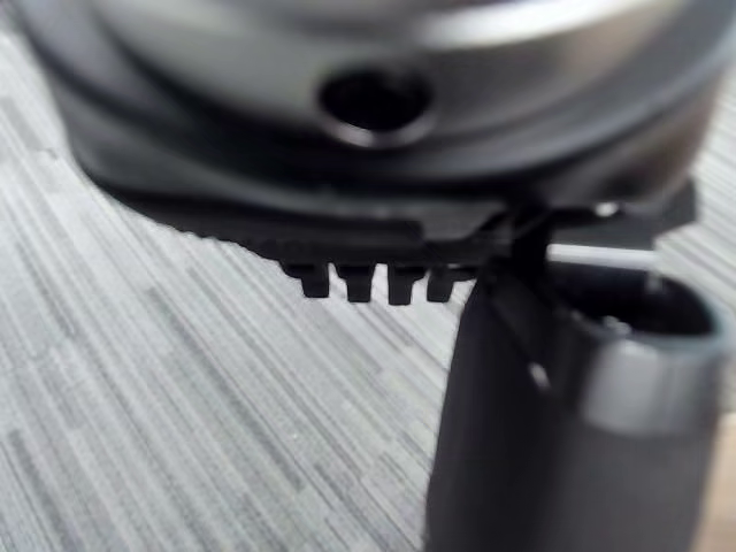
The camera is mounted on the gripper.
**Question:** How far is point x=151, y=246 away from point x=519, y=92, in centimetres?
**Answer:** 77.8 cm

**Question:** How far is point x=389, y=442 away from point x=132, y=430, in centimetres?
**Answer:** 37.9 cm

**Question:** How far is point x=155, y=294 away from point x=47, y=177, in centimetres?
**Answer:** 40.0 cm

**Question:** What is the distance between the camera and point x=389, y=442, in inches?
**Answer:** 21.3 in

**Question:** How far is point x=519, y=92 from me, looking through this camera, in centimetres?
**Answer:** 4.2 cm

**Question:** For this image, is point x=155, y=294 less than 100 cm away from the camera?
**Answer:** Yes

